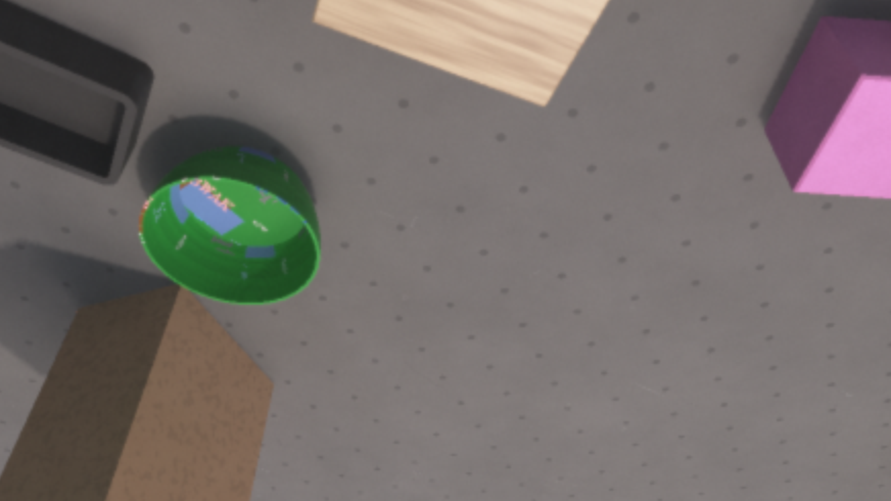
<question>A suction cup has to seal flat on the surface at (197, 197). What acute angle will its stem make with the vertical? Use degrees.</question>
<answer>0</answer>
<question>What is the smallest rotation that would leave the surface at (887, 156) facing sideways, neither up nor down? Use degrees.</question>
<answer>90</answer>
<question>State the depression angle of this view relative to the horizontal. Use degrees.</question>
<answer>45</answer>
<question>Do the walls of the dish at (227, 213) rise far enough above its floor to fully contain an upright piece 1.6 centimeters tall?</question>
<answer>Yes.</answer>
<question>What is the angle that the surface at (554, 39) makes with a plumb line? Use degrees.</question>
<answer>90</answer>
